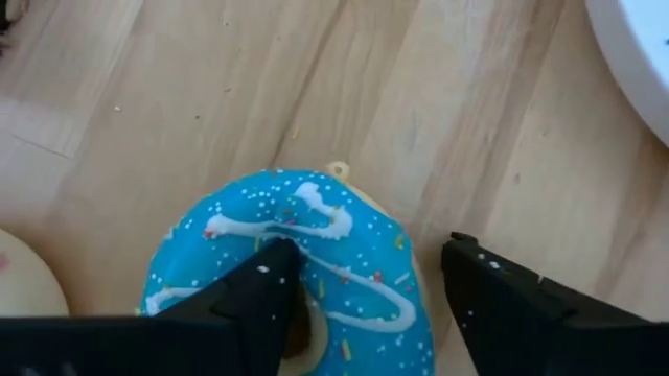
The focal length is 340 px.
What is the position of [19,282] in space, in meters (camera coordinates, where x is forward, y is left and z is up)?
(0.087, 0.082, -0.024)

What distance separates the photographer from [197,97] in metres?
0.095

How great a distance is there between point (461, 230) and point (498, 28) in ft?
0.182

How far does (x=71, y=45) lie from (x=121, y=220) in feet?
0.174

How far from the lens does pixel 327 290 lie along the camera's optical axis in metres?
0.082

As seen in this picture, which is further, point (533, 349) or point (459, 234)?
point (459, 234)

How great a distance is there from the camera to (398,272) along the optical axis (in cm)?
8.1

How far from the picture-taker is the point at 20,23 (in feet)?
0.318

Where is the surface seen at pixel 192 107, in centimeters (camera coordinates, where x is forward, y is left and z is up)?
(9.5, 4.0, 2.3)

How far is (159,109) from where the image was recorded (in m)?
0.095

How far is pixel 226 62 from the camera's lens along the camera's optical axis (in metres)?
0.095

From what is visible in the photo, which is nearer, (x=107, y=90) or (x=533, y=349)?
(x=533, y=349)

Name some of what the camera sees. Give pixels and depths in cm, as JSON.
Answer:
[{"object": "blue-iced donut", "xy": [361, 259], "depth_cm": 8.0}]

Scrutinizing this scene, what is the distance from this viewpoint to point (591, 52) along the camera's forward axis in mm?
89

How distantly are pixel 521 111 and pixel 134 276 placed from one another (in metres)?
0.116

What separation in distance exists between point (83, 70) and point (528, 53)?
0.125 meters

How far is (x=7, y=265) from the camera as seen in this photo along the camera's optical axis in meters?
0.086
